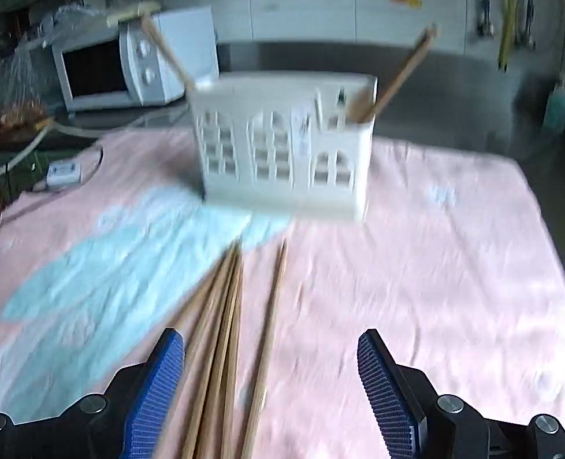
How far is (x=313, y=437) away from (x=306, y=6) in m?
1.097

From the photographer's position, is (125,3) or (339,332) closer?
(339,332)

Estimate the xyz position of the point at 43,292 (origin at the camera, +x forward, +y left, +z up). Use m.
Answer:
(0.311, 0.254, -0.065)

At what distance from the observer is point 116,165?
0.549 metres

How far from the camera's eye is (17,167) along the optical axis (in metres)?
0.941

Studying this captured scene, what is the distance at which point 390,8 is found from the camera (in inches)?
33.94

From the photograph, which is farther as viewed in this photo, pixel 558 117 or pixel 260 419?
pixel 558 117

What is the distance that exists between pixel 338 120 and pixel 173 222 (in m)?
0.219

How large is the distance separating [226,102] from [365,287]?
222mm

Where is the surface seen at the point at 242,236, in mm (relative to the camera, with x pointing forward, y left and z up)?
(371, 41, -7)

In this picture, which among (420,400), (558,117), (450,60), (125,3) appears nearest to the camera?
(420,400)

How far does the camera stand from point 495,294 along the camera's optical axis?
28.1cm

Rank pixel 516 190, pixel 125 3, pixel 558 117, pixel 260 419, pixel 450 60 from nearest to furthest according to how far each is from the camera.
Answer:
1. pixel 260 419
2. pixel 516 190
3. pixel 558 117
4. pixel 450 60
5. pixel 125 3

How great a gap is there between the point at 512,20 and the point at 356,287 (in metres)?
0.979

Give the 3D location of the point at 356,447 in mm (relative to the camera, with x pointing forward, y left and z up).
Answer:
(191, -48, -136)

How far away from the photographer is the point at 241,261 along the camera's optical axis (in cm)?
33.5

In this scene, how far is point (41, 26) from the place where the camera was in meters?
0.962

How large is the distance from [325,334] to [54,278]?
0.290 m

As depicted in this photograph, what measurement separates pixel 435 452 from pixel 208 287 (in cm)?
26.9

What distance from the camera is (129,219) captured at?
0.413 m

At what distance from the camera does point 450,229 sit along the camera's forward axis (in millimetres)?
363

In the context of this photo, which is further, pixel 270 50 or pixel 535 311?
pixel 270 50

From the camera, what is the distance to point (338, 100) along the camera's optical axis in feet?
1.184
